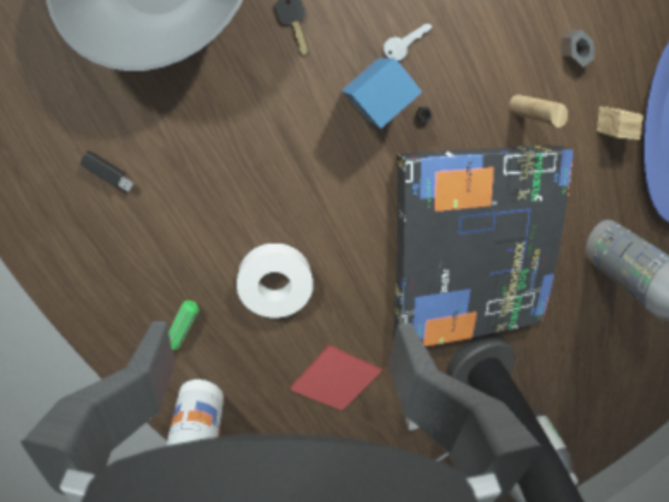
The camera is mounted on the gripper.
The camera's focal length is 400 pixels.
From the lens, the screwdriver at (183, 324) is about 379 mm away.
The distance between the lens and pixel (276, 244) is 371 mm.
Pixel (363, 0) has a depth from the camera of 289 mm.
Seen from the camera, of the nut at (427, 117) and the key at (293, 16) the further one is the nut.
